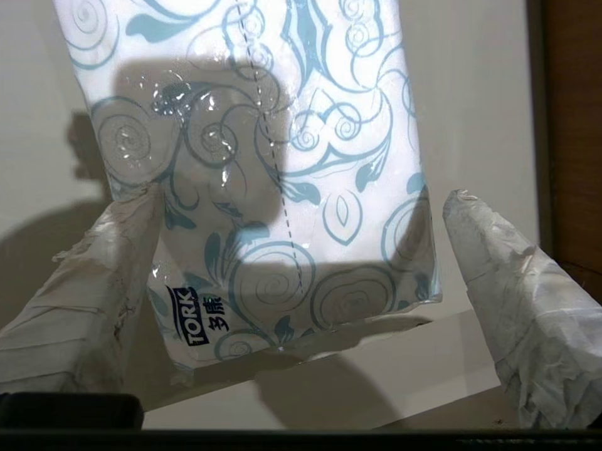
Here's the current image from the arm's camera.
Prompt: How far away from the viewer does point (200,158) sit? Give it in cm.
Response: Point (200,158) sits 12.8 centimeters from the camera.

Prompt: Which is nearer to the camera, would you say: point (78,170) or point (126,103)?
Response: For point (78,170) versus point (126,103), closer to the camera is point (126,103).

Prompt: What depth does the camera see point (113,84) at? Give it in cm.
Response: Seen from the camera, point (113,84) lies at a depth of 12.0 centimeters.

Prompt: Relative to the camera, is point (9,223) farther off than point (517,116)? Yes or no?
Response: no

